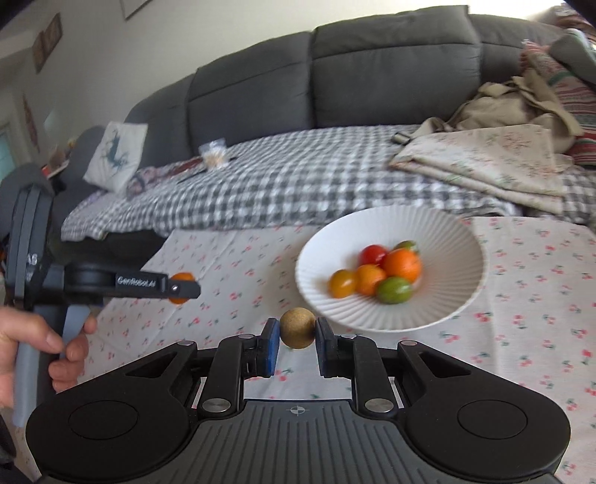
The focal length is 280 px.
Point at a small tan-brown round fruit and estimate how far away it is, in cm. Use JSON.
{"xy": [296, 328], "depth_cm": 12.8}
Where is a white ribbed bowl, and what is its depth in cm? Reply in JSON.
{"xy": [458, 238], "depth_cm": 29.5}
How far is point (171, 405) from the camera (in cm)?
5.3
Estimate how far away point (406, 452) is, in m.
0.041
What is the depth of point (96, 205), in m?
1.042
